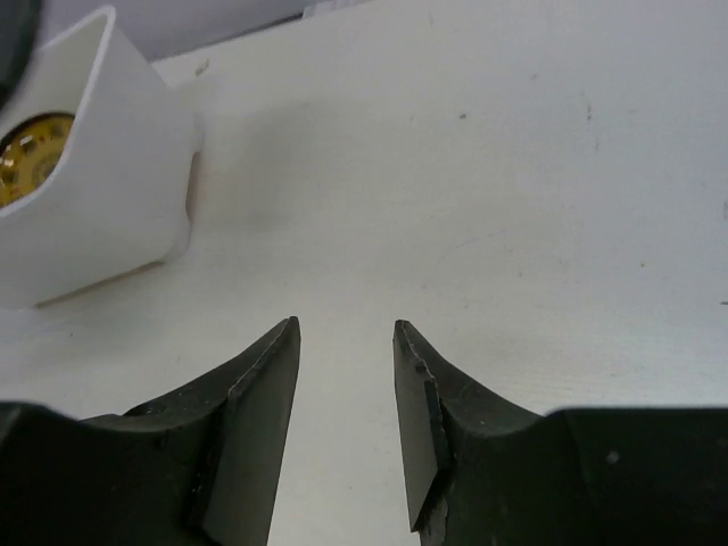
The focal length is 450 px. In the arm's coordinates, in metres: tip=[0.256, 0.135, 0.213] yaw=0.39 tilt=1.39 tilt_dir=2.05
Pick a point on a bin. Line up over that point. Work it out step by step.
Bin: pixel (104, 193)
Going straight down, the gripper lands at: (477, 426)
Gap right in the image ≈ -0.299 m
Gap up in the image ≈ 0.207 m
Image right, in the arm's axes = (cos(yaw), sin(yaw)) = (cos(0.39), sin(0.39)) = (0.925, 0.380)
Image up, in the arm's axes = (-sin(yaw), cos(yaw)) = (-0.380, 0.925)
Move = gap right × image right + gap up × image up = -0.299 × (0.925, 0.380) + 0.207 × (-0.380, 0.925) = (-0.355, 0.078) m
Target = tip + move = (0.256, 0.135) + (-0.355, 0.078) = (-0.099, 0.213) m
Length of the move = √((-0.355)² + 0.078²) = 0.363 m
Lined up already (within 0.02 m)? 0.363 ≥ 0.02, so no
